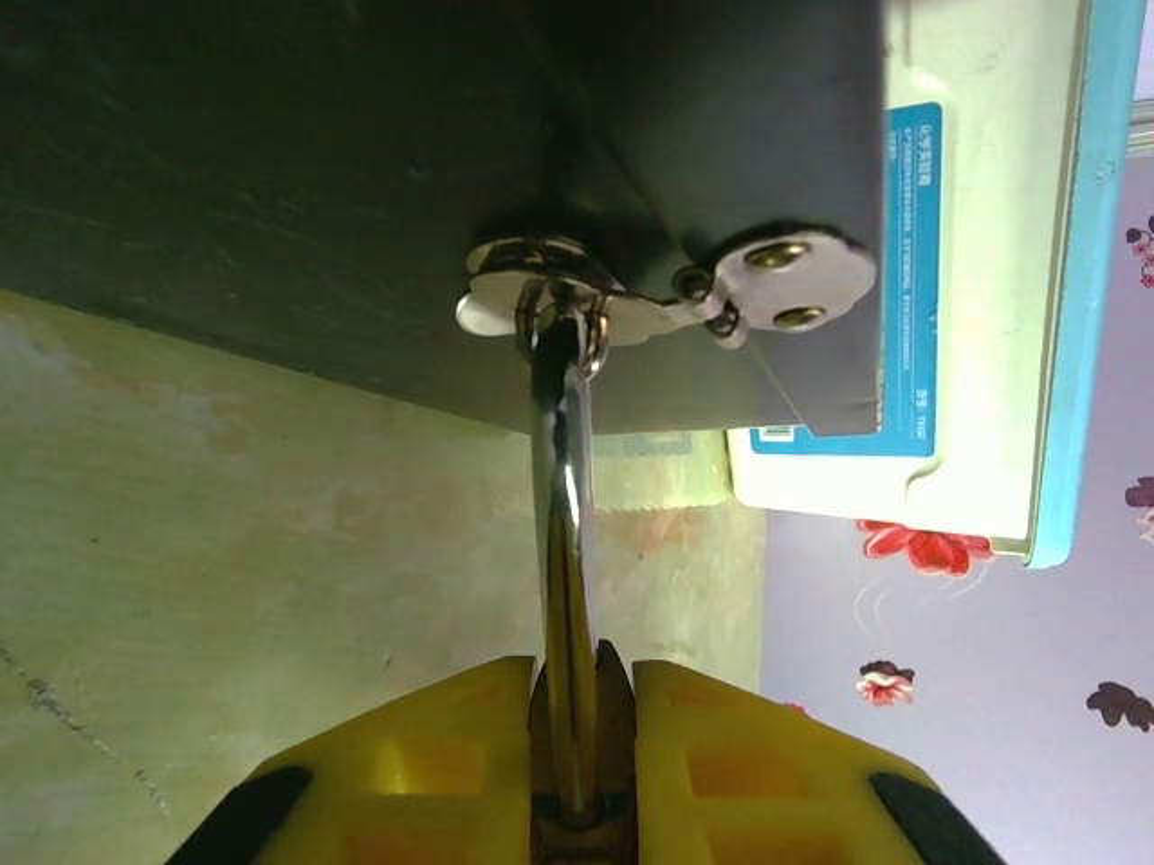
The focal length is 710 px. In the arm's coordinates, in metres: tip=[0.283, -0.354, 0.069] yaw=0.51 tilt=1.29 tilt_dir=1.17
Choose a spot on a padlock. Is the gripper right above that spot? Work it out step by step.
Padlock: at (567, 541)
Where the gripper would land: (277, 626)
Offset right in the image ≈ -0.023 m (measured in the arm's xy plane; from this camera angle, the point appears right of the landing spot)
Offset up in the image ≈ 0.015 m
Image right, in the arm's axes = (cos(yaw), sin(yaw)) = (cos(0.51), sin(0.51)) = (0.873, 0.488)
Image up, in the arm's axes = (-sin(yaw), cos(yaw)) = (-0.488, 0.873)
Move = offset right × image right + offset up × image up = -0.023 × (0.873, 0.488) + 0.015 × (-0.488, 0.873) = (-0.027, 0.002) m
Target = tip + move = (0.283, -0.354) + (-0.027, 0.002) = (0.256, -0.352) m
Distance to move = √((-0.027)² + 0.002²) = 0.027 m
Lined up (within 0.02 m)? 0.027 ≥ 0.02, so no
